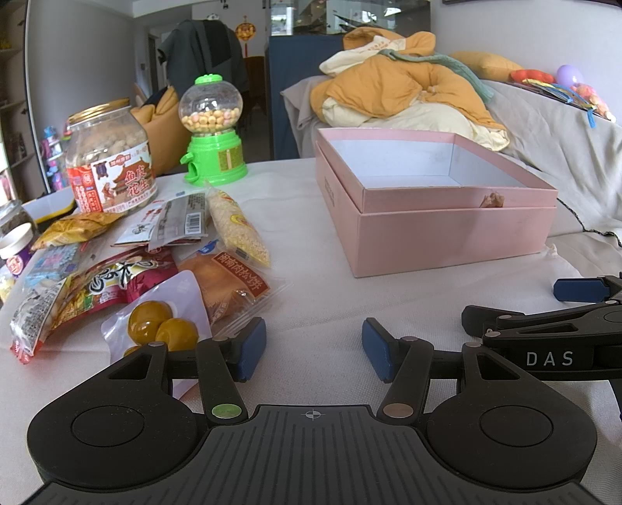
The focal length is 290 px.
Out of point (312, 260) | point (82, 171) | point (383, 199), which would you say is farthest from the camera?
point (82, 171)

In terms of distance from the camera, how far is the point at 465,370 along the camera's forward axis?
0.07 metres

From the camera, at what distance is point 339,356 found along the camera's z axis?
150 millimetres

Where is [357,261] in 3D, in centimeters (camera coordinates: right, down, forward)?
(3.0, 0.3, 19.5)

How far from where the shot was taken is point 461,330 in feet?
0.52

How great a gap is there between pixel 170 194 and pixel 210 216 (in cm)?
15.7

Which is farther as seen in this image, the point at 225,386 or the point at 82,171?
the point at 82,171

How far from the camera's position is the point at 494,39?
2.878 ft

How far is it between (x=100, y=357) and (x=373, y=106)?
98.2cm

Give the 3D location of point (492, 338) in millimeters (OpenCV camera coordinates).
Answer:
(76, 35, 102)

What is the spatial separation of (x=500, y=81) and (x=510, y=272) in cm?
109.3

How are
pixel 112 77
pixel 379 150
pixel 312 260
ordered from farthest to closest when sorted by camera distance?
pixel 112 77, pixel 379 150, pixel 312 260

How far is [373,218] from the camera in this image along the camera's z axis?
177mm

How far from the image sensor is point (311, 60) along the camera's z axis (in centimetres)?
125.6

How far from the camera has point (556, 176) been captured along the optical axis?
2.096ft

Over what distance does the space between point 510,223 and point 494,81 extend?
1.04 metres

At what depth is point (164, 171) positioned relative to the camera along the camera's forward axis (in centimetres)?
141.1

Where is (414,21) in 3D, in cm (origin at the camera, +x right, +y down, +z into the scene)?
(63.5, -146.1, 128.0)

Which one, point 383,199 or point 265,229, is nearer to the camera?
point 383,199

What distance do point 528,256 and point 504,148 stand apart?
34.19 inches

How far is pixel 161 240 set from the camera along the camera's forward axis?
0.646ft

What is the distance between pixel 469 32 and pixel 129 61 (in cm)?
461.0
